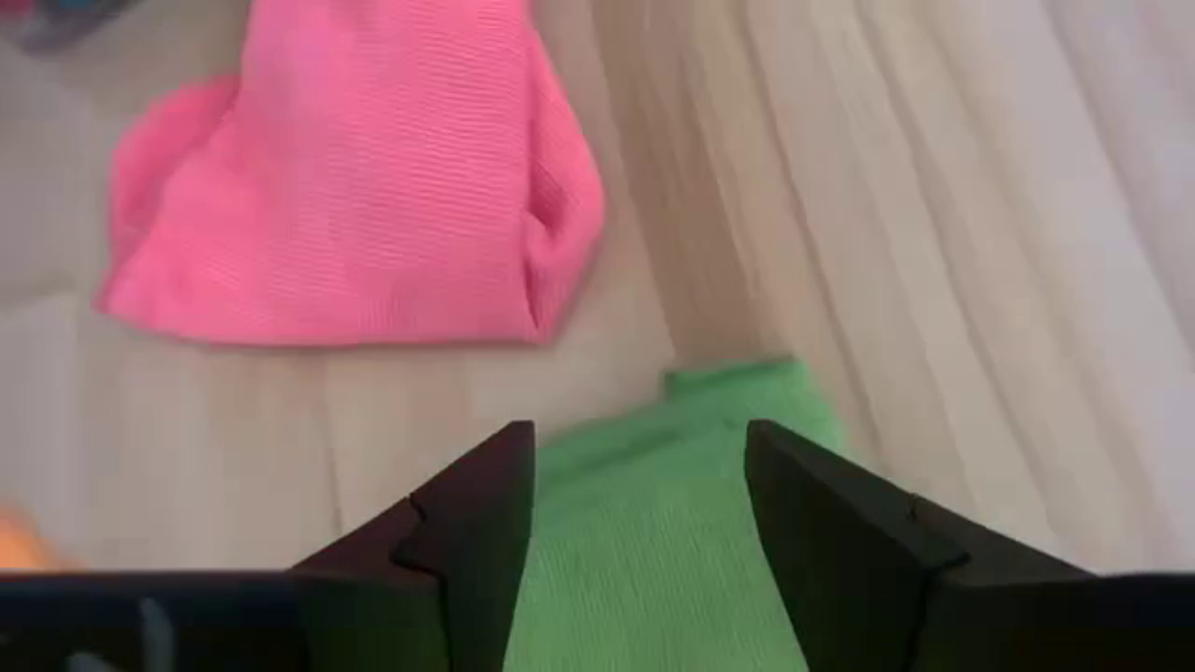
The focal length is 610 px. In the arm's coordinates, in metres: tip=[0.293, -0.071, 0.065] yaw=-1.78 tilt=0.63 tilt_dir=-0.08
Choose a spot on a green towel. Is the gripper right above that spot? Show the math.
Green towel: pixel (654, 542)
Going straight down, the gripper lands at: (651, 468)
Gap right in the image ≈ 0.000 m
Gap up in the image ≈ -0.021 m
Image right, in the arm's axes = (cos(yaw), sin(yaw)) = (cos(-1.78), sin(-1.78)) = (-0.208, -0.978)
Image up, in the arm's axes = (-sin(yaw), cos(yaw)) = (0.978, -0.208)
Move = gap right × image right + gap up × image up = 0.000 × (-0.208, -0.978) + (-0.021) × (0.978, -0.208) = (-0.021, 0.004) m
Target = tip + move = (0.293, -0.071) + (-0.021, 0.004) = (0.272, -0.067) m
Distance to move = √((-0.021)² + 0.004²) = 0.021 m
Lined up (within 0.02 m)? 0.021 ≥ 0.02, so no
